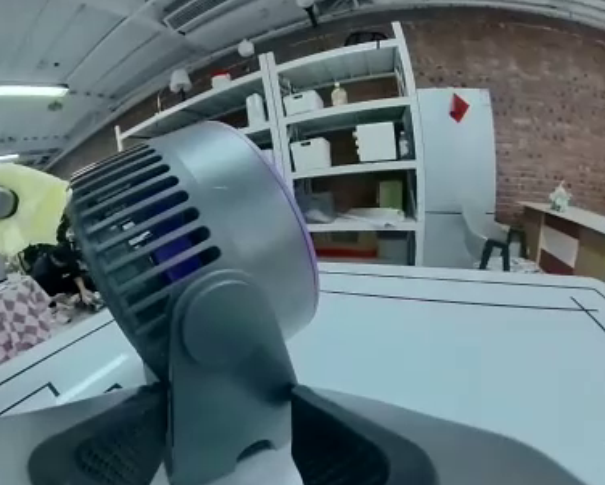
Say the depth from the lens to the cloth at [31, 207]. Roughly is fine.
About 12 centimetres.
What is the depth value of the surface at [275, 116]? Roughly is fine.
The depth is 182 centimetres.
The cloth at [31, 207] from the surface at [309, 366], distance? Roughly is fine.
Best guess: 28 centimetres.
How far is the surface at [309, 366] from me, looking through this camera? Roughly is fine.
About 20 centimetres.
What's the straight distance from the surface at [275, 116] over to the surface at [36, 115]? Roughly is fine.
Just about 407 centimetres.
